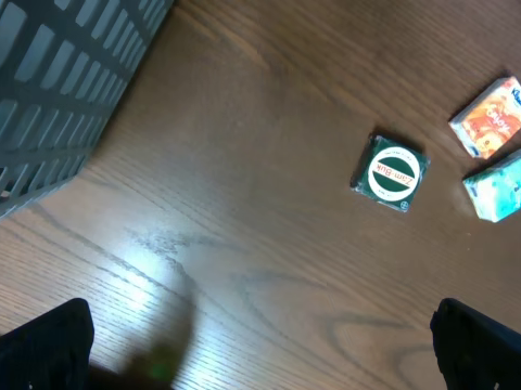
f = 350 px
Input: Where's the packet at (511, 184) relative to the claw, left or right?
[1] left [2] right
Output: 2
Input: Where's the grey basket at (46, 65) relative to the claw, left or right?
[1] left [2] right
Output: 1
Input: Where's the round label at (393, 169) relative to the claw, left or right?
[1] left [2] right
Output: 2
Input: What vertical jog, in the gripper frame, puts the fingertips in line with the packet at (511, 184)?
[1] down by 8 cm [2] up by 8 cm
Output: 1
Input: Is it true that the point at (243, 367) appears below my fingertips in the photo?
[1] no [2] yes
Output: 2
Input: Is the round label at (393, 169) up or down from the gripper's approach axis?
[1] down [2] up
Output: 1
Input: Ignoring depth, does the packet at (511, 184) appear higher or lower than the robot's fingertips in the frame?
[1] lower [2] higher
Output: 2
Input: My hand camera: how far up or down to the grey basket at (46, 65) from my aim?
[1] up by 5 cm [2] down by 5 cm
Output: 1
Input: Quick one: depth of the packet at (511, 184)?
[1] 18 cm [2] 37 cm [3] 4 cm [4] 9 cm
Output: 2
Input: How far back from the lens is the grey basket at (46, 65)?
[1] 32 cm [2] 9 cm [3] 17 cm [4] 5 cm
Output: 3
